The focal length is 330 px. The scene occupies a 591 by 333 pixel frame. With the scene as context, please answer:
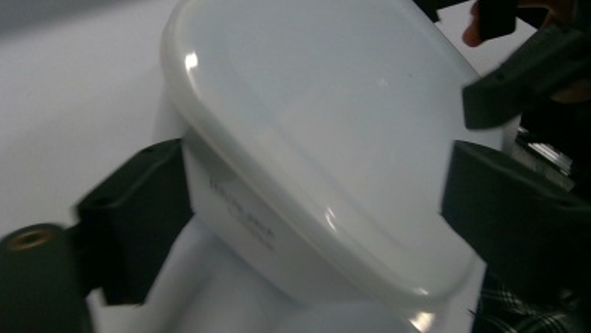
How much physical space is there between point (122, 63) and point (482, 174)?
0.17 metres

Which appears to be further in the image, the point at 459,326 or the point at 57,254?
the point at 459,326

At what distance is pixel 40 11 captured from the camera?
175mm

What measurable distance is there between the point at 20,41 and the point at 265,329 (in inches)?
6.99

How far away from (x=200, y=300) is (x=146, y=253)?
0.180 feet

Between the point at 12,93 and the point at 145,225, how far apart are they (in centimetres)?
12.1

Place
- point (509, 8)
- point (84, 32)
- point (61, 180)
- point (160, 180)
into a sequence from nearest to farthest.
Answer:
1. point (160, 180)
2. point (61, 180)
3. point (84, 32)
4. point (509, 8)

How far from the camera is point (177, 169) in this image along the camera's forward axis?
0.10 m

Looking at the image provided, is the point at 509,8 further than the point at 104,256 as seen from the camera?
Yes

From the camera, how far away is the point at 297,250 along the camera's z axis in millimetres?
110

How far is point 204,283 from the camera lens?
12.8 centimetres

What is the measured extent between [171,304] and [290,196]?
0.209ft

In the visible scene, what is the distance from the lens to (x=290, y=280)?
0.13 m

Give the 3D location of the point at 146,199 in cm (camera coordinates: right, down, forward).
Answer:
(-3.6, 0.8, 7.9)

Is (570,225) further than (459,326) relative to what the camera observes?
No

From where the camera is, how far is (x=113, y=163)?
0.14 meters

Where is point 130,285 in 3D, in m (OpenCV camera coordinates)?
(-0.036, 0.026, 0.072)

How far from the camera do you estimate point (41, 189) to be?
0.13 m

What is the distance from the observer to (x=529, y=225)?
0.07 metres

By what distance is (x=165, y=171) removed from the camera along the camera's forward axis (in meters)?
0.09

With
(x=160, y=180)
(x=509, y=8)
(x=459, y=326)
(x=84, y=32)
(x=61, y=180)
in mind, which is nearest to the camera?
(x=160, y=180)

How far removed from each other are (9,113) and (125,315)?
0.330 feet

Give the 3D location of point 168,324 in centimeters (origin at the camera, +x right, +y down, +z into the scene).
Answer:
(-4.5, 5.6, 11.6)
